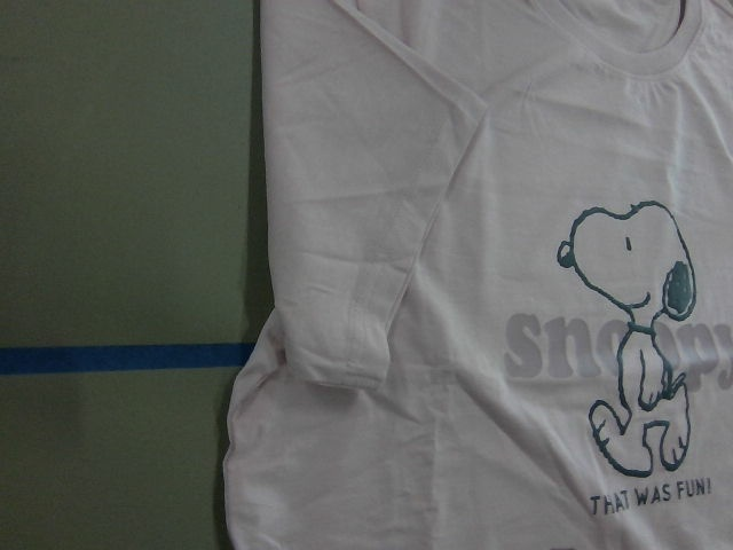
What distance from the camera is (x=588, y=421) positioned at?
323 millimetres

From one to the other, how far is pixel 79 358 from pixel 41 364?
1.3 centimetres

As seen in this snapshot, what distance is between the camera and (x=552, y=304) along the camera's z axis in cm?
31.8

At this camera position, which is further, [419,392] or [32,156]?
[419,392]

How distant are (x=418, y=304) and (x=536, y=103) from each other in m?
0.150

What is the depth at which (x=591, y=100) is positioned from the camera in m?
0.347

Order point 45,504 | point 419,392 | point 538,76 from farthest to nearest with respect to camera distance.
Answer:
point 538,76 → point 419,392 → point 45,504

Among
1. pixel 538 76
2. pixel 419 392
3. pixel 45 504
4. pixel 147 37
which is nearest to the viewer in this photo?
pixel 45 504

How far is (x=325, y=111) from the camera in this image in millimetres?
262

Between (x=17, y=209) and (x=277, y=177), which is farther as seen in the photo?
(x=277, y=177)

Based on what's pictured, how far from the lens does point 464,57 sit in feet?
0.991

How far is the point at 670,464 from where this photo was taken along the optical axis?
13.83 inches

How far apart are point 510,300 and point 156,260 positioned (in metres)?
0.189

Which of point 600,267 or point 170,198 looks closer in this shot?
point 170,198

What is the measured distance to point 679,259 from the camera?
1.222ft

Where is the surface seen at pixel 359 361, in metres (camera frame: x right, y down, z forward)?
(-0.004, 0.040, 0.254)

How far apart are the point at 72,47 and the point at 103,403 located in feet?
0.484

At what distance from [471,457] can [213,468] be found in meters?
0.132

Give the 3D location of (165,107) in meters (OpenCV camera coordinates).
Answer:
(-0.089, -0.075, 0.234)

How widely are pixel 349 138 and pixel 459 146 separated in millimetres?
65

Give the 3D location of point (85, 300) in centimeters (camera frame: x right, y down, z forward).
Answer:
(-11.3, 0.9, 21.3)

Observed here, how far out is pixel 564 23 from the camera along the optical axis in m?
0.343

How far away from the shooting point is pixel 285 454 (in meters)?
0.240
